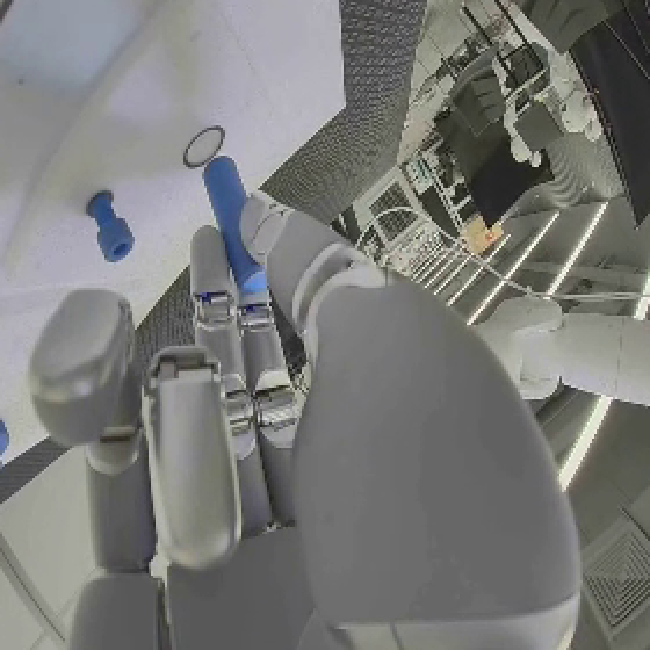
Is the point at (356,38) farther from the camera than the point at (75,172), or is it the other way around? the point at (356,38)
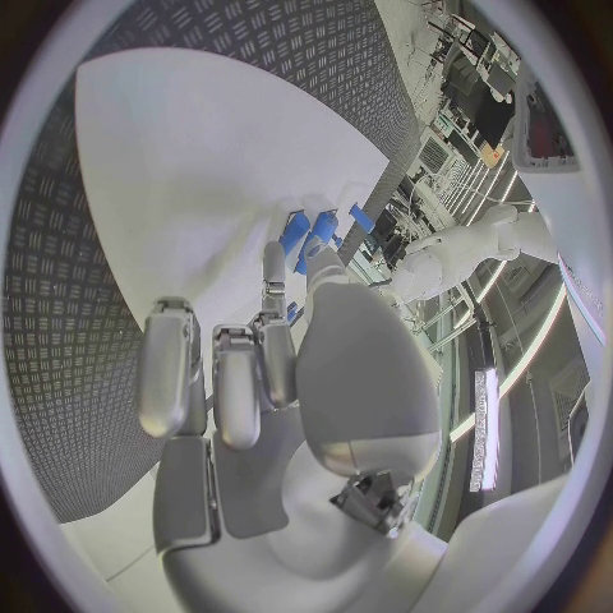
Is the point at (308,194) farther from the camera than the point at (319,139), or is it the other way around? the point at (308,194)
